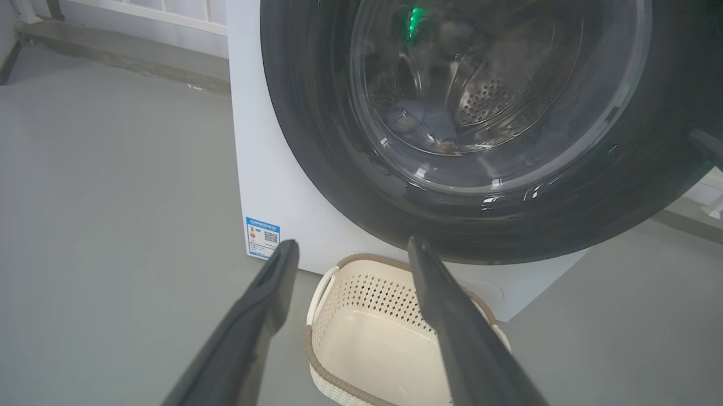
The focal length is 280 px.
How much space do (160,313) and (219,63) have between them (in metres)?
1.021

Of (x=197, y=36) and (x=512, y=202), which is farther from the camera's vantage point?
(x=197, y=36)

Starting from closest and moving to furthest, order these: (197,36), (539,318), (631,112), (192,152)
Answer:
(631,112), (539,318), (192,152), (197,36)

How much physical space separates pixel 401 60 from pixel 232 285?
500mm

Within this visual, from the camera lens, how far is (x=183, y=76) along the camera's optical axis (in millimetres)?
1071

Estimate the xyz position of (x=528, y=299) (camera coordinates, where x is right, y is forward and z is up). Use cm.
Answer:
(32.1, 52.8, -20.0)

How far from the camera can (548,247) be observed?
365 millimetres

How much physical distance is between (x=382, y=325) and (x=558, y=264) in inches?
13.27

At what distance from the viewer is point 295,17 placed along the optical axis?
278mm

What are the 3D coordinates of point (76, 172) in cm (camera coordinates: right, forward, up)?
(-72.2, 66.8, 6.2)

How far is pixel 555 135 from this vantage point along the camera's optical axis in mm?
336

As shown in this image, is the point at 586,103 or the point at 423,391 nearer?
the point at 586,103

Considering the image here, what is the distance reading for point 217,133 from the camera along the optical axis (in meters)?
0.920

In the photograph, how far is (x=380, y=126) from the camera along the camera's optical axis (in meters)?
0.372

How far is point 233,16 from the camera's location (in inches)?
12.22

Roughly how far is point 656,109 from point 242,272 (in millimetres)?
665

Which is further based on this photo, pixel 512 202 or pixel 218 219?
pixel 218 219

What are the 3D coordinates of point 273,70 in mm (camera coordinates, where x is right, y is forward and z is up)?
(-100, 313, 144)

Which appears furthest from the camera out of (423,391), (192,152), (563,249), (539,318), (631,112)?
(192,152)

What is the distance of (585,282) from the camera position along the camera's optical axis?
2.399 ft

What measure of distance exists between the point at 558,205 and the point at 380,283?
319 millimetres

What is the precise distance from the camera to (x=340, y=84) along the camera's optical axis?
0.331 metres

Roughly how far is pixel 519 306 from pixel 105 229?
87.3 cm
